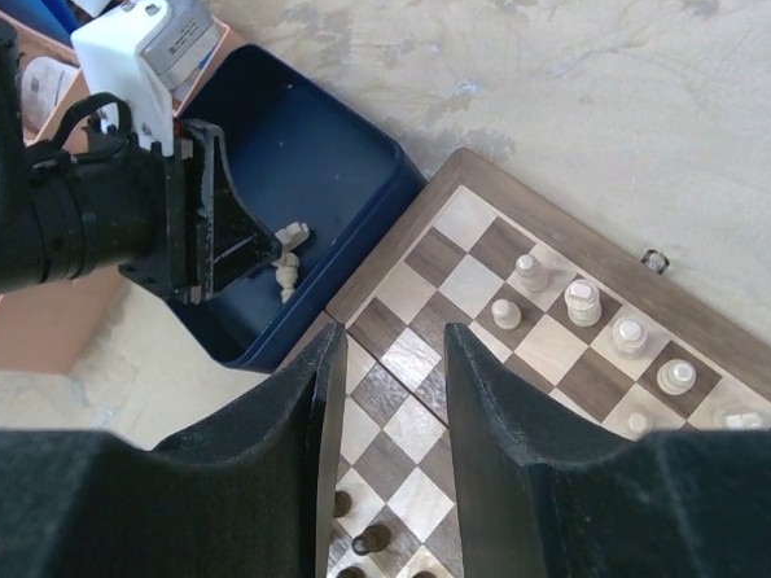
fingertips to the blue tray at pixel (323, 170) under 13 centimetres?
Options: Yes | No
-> No
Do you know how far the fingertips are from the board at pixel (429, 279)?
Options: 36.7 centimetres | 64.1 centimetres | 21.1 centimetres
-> 21.1 centimetres
